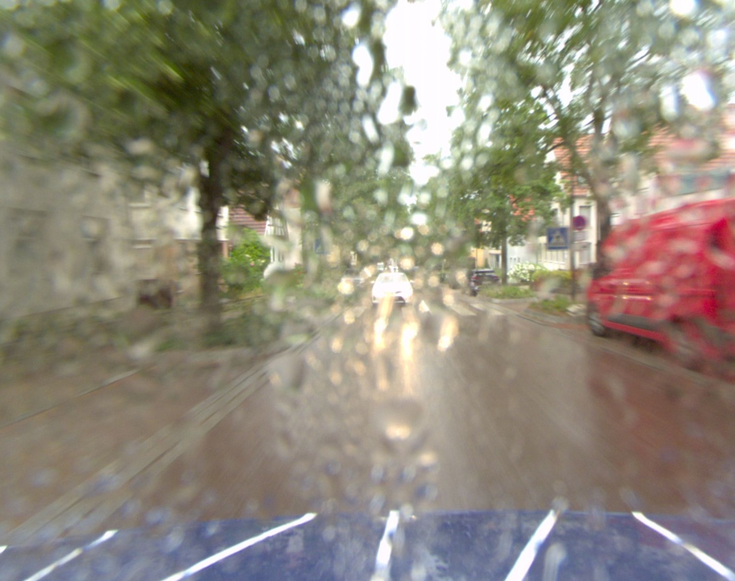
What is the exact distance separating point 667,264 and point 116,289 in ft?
44.5

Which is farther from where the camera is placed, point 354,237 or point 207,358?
point 354,237

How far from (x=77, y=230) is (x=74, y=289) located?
1468mm

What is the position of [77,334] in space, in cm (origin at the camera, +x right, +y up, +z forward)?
(-586, -88, 1009)

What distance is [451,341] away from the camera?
1102 centimetres

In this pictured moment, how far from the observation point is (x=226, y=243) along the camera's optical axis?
2443 centimetres

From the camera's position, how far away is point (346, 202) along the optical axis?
130 ft

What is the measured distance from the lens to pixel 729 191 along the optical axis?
1715cm

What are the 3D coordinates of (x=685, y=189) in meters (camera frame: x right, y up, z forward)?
(14.33, 4.51, 20.14)

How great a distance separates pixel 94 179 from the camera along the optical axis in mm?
12928

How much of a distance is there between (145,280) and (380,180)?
96.4ft

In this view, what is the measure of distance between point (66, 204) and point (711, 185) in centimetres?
2256

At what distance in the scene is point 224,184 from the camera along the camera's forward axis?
9546 millimetres

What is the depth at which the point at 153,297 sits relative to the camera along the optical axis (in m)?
18.0

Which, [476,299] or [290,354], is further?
[476,299]

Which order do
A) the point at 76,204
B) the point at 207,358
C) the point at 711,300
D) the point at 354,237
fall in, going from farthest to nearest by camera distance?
the point at 354,237 → the point at 76,204 → the point at 207,358 → the point at 711,300

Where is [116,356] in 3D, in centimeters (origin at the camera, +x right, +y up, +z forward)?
(-490, -129, 975)

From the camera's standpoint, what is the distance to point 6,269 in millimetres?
9846

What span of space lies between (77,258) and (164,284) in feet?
19.4

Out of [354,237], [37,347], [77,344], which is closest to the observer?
[37,347]

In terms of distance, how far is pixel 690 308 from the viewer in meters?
6.43

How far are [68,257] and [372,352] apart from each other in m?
7.77

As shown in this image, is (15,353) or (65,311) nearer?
(15,353)
